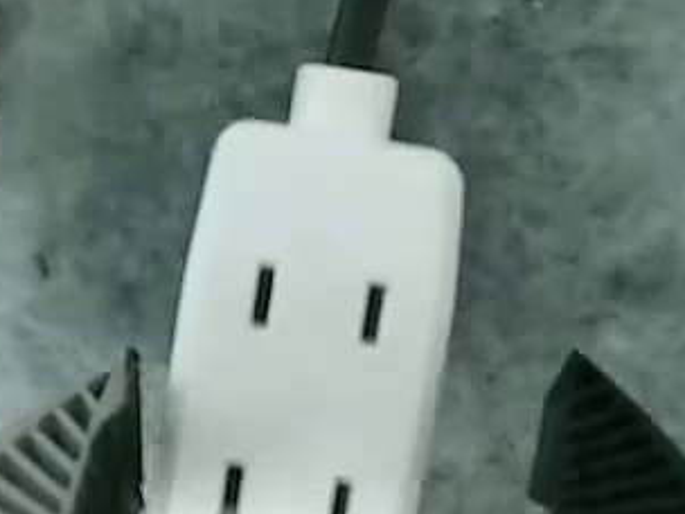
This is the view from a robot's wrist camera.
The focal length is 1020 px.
Does the spot at pixel (586, 251) appear deeper in the image than the spot at pixel (276, 260)?
Yes

Guess how far the spot at pixel (70, 309) is from the lens.
About 12.8 centimeters.

Compute the depth of the spot at pixel (350, 470) in camera coordinates.
Maybe 11.0 centimeters.

How far does the white two-outlet socket block at (312, 366) lie from the point of view of this shot?
Roughly 10.9 centimeters.

Depth estimate for the spot at pixel (440, 174), please.
I'd say 11.0 centimeters.

